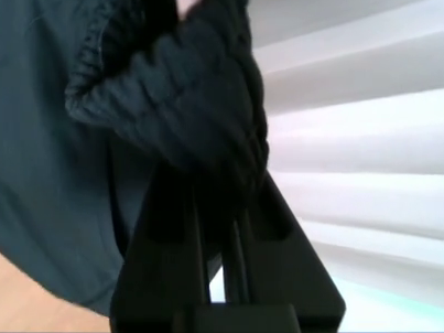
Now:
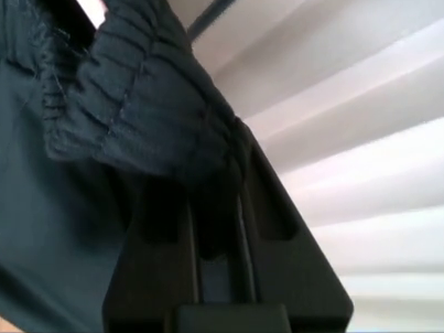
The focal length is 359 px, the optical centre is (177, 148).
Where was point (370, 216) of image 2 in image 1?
[352, 171]
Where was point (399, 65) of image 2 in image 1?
[442, 20]
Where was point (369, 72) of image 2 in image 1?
[406, 21]
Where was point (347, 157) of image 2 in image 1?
[349, 108]
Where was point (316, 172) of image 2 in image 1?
[312, 118]
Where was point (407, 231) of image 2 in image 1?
[383, 191]
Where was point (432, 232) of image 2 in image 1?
[408, 196]
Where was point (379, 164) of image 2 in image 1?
[380, 122]
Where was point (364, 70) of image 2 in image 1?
[401, 17]
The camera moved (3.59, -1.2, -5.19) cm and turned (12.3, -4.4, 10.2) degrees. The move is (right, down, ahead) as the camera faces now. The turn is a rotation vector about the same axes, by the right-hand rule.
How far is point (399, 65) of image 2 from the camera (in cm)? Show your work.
In image 1: (442, 20)
Lens distortion: too large to triangulate
Estimated depth ≈ 56.1 cm
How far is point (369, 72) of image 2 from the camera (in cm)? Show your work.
In image 1: (406, 21)
Lens distortion: small
With the camera's turn undone = (406, 21) rotated by (-12.3, 4.4, -10.2) degrees = (411, 59)
Disparity in x = 411 - 369 = 42 px
Pixels from centre = 411 - 177 = 234 px
Depth = (focal length * move right - pixels from centre * move ahead) / disparity = (359 * 3.59 - 234 * (-5.19)) / 42 = (1288.81 - (-1214.46)) / 42 = 2503.27 / 42 = 59.6 cm
